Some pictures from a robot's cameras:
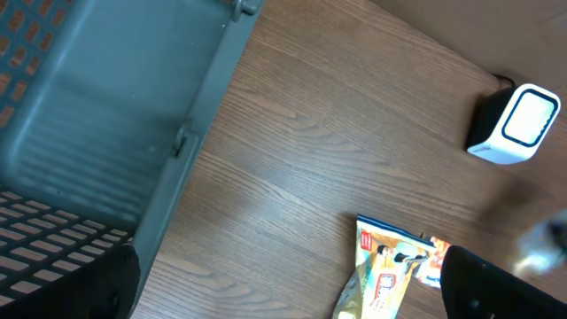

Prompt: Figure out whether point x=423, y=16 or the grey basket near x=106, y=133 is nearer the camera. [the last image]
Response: The grey basket near x=106, y=133

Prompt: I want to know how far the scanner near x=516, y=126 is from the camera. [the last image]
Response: 0.471 m

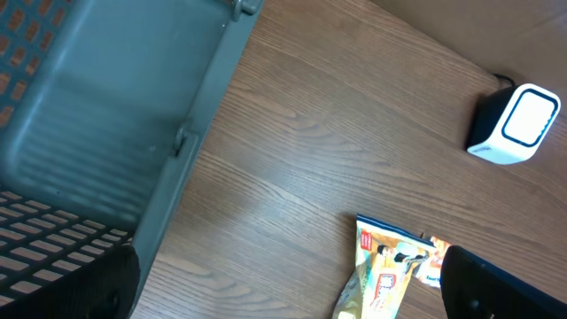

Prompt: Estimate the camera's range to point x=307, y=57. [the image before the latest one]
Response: 0.494 m

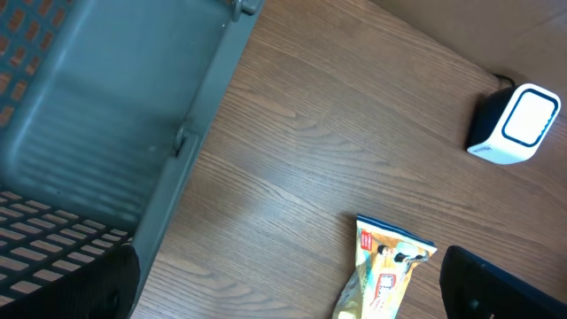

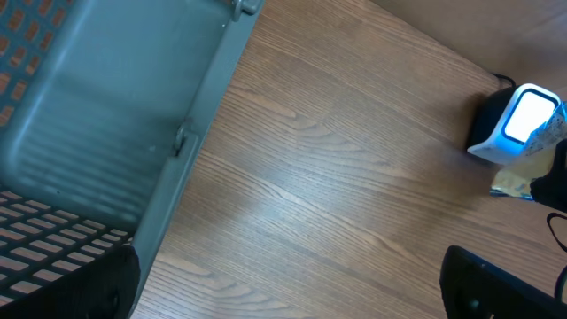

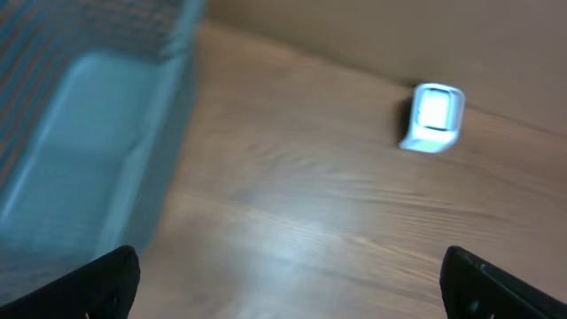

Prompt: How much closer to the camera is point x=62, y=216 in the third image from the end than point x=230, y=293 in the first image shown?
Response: 0.060 m

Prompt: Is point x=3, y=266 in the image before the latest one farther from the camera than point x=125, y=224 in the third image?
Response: No

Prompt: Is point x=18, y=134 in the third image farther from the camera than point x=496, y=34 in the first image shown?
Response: No

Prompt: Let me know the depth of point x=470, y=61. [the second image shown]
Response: 0.549 m

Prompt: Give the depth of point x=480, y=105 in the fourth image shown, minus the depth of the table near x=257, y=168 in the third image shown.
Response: 0.079 m

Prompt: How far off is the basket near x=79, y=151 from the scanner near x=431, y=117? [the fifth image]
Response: 0.667 m

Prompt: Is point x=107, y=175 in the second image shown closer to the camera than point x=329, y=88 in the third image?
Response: Yes

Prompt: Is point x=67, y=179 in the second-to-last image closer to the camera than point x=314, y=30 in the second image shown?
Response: Yes

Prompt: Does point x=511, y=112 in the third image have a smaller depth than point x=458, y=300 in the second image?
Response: No

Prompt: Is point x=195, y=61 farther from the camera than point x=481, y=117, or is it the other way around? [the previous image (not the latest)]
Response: Point x=481, y=117

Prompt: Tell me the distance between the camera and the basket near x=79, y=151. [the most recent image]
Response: 0.504 m

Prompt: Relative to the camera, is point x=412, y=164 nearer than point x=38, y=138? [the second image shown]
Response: No

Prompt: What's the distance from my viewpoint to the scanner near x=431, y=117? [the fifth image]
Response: 0.579 m

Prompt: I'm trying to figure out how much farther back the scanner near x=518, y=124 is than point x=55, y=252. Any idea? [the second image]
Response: 0.186 m

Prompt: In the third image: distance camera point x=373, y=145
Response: 0.503 m

